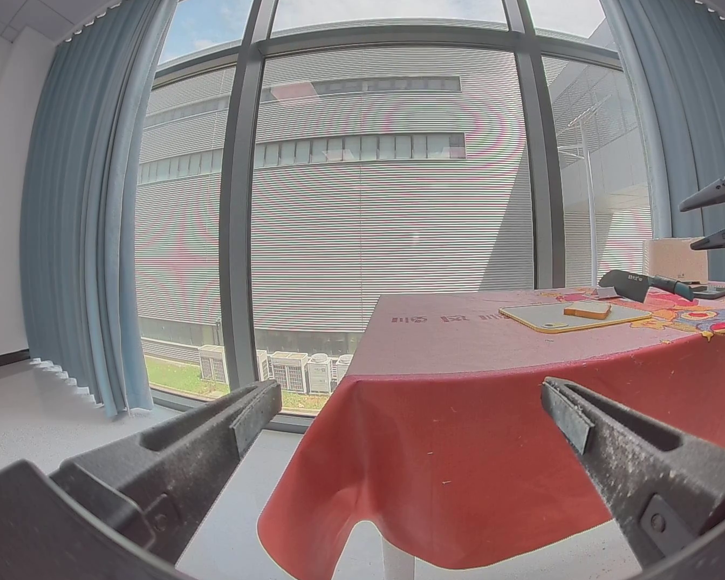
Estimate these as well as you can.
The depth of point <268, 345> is 1334 millimeters.
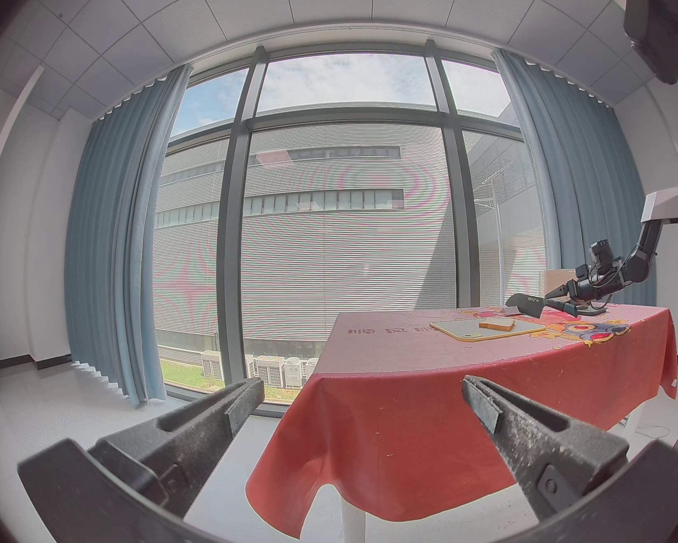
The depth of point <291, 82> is 1270 millimeters.
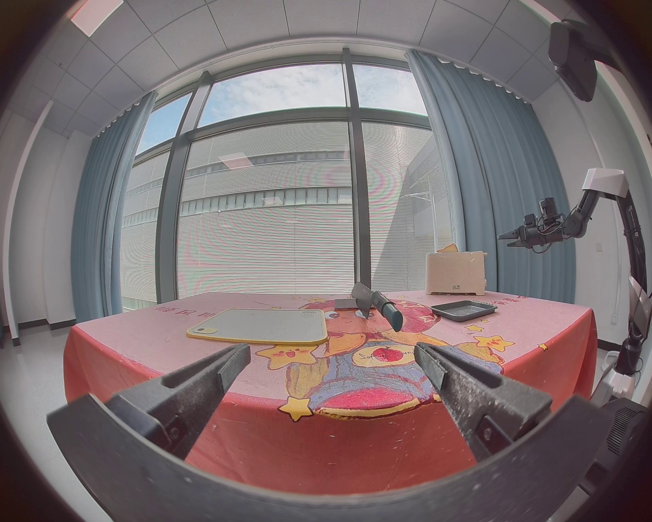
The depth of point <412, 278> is 1063 millimeters.
